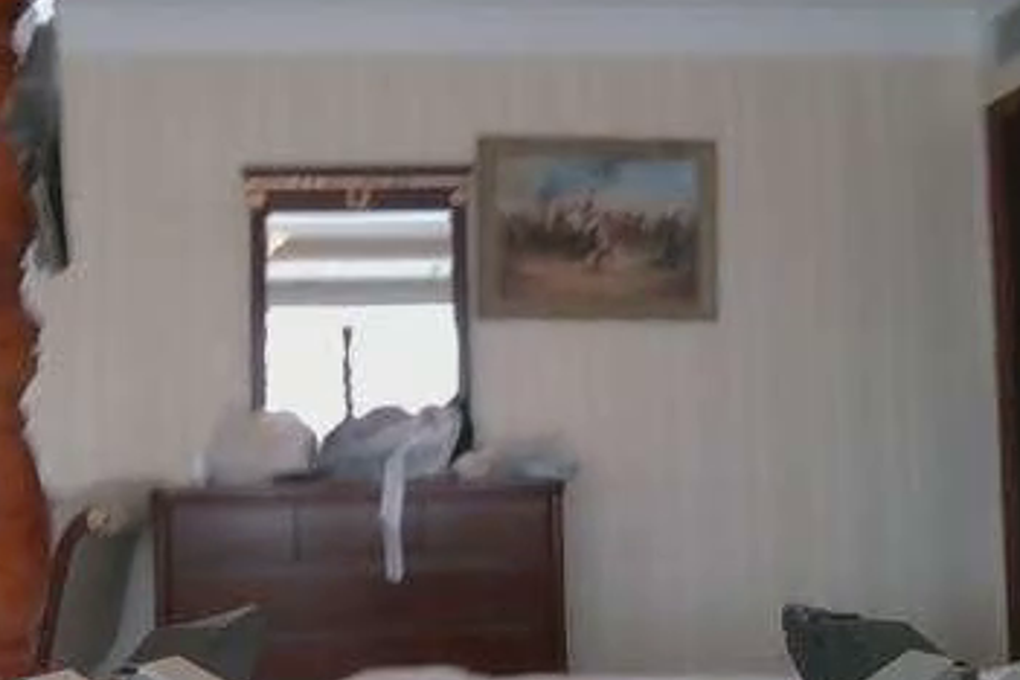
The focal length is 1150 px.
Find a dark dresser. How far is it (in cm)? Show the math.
Pixel: (294, 547)
Endpoints: (157, 605), (561, 594)
Apparent size = √((561 - 157)² + (605 - 594)²) = 404 px
Actual size ≈ 113.6 cm
Distance = focal length · actual size / apparent size = 1150 · 113.6 / 404 = 323.4 cm
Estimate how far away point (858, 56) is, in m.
3.960
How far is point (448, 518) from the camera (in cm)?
326.8
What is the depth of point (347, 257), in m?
3.748
